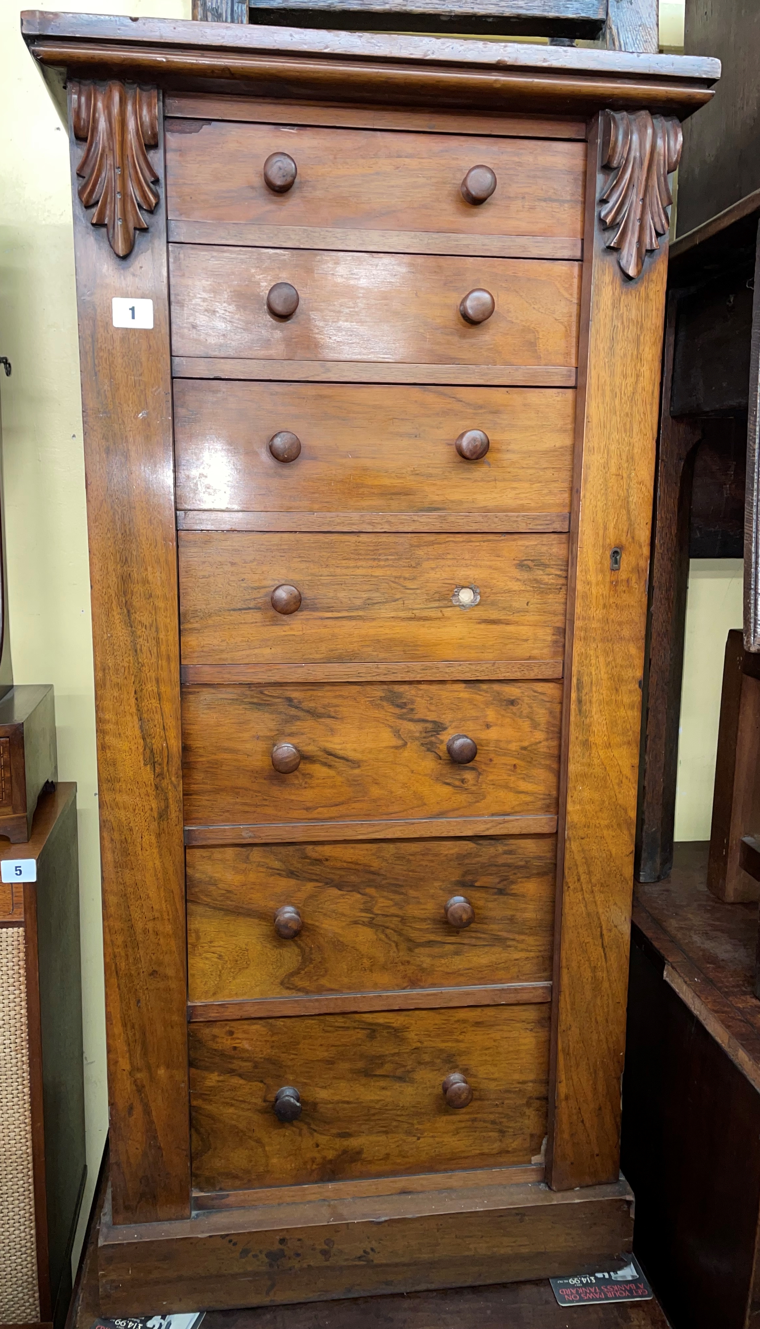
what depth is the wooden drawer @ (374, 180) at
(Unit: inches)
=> The wooden drawer @ (374, 180) sits 43 inches from the camera.
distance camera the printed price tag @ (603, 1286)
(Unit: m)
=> The camera is separated from the printed price tag @ (603, 1286) by 1.20 metres.
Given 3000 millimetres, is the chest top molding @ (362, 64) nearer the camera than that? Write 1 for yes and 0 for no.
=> 1
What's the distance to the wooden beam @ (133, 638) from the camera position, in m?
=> The depth of the wooden beam @ (133, 638) is 1.10 metres.
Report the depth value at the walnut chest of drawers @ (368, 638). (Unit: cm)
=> The distance between the lens and the walnut chest of drawers @ (368, 638) is 114 centimetres.
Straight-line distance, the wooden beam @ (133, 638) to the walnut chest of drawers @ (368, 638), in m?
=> Straight-line distance, the wooden beam @ (133, 638) to the walnut chest of drawers @ (368, 638): 0.21 metres.
